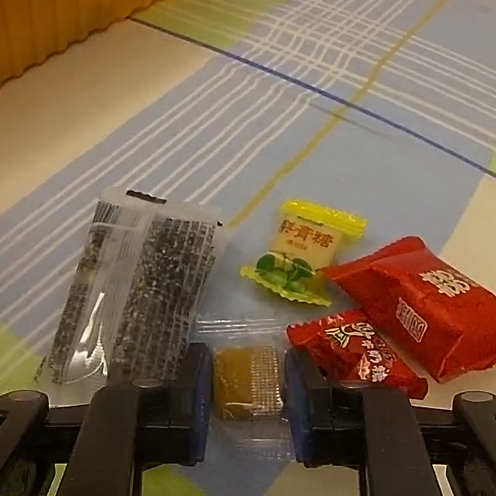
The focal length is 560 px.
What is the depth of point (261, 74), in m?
0.276
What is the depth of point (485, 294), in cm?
15.9
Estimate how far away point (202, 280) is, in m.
0.178
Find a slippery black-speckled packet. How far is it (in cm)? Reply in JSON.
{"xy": [150, 251], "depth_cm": 17.7}
